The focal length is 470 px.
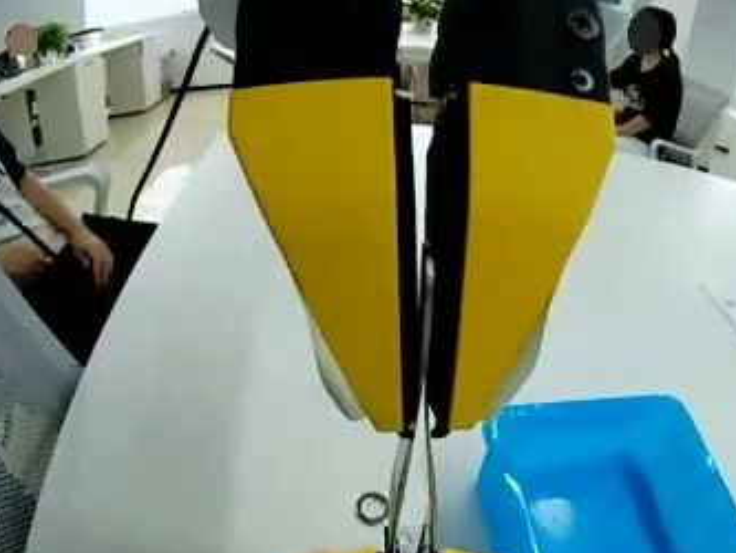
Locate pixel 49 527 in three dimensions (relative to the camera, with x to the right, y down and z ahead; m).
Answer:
(-0.181, 0.127, 0.186)

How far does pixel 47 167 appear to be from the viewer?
2.840 meters

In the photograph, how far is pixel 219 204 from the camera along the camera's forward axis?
1.623ft

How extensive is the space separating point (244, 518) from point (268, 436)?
0.054 m

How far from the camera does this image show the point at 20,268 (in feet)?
2.177

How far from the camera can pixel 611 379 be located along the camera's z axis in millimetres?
299

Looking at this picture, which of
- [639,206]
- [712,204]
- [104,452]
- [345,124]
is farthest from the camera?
[712,204]

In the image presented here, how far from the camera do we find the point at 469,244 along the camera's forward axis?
6.0 centimetres

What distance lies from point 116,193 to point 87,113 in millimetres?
1099

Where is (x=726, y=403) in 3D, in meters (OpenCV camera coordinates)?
(0.280, 0.091, 0.278)

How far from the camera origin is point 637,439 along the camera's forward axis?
22.8cm

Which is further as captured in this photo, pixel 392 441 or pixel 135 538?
pixel 392 441

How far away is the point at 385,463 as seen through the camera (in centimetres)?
24.1

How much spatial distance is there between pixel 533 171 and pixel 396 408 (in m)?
0.037

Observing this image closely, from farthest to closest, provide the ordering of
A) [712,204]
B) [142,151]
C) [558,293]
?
[142,151]
[712,204]
[558,293]

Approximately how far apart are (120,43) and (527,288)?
421.0 cm

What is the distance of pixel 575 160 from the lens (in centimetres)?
5.8

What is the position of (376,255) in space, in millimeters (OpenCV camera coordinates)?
(1, -3, 60)

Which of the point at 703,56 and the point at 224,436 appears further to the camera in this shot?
the point at 703,56

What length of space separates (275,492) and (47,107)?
3646 mm

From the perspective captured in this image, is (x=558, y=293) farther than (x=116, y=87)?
No

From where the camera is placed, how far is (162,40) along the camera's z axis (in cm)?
378.7

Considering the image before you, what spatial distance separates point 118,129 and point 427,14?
2.579 meters
